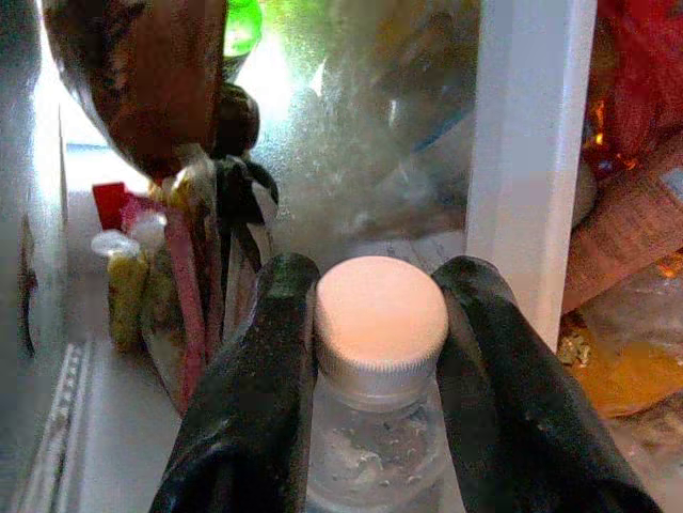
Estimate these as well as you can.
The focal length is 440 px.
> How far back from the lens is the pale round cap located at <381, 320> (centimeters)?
8.5 centimeters
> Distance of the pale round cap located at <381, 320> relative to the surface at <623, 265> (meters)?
0.215 meters
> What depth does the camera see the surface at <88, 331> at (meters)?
0.442 meters
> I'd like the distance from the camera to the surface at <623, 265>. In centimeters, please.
24.0 centimeters
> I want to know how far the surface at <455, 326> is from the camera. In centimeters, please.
8.3 centimeters
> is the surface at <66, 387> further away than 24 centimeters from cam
yes
